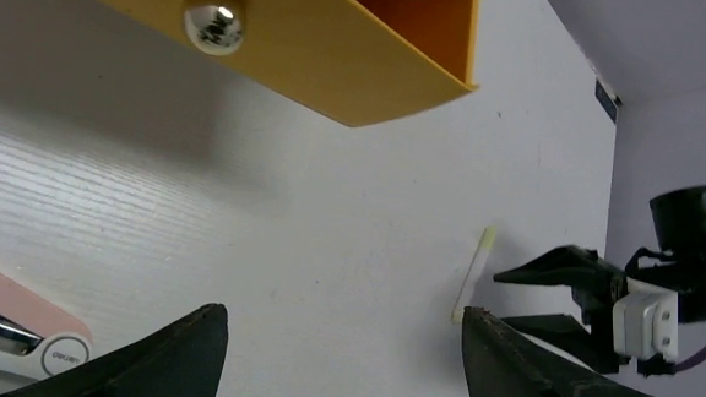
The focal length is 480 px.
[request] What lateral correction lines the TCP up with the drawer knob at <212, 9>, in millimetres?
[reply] Left 45 mm.
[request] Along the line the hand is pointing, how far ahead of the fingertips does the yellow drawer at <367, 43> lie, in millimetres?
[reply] About 100 mm.
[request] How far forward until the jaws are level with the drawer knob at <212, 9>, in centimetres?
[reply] About 8.7 cm.
